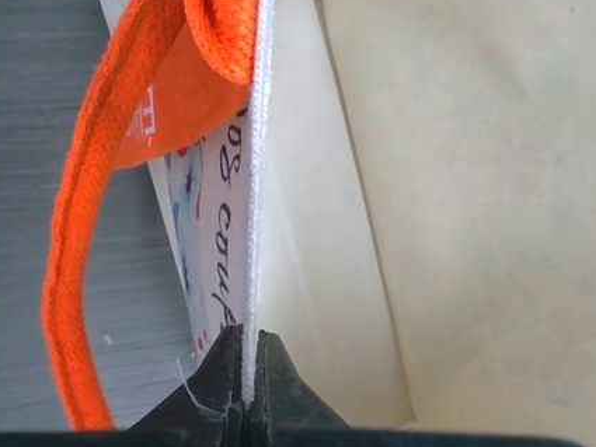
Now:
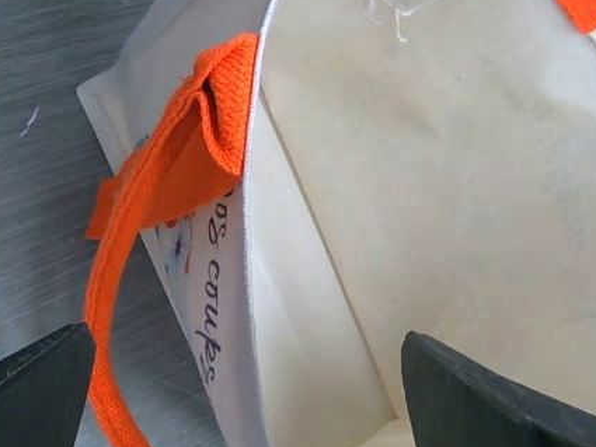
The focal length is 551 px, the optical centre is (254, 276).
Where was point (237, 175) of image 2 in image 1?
moved
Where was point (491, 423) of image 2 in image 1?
on the gripper
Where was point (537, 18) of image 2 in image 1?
out of view
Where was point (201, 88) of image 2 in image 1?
moved
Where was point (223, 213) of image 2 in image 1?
moved
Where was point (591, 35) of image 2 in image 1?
out of view
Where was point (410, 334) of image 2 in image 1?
on the gripper
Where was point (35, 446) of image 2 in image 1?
on the gripper
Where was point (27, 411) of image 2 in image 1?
on the gripper
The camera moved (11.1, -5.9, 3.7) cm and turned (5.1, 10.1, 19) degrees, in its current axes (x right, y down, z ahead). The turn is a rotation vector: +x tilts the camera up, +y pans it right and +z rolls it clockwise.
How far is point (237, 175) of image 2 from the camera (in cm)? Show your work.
In image 1: it moved, so can't triangulate
Depth by eye ≈ 14.5 cm
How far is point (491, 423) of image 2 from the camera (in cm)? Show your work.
In image 1: it moves with the camera, so can't triangulate
Depth by eye ≈ 9.4 cm
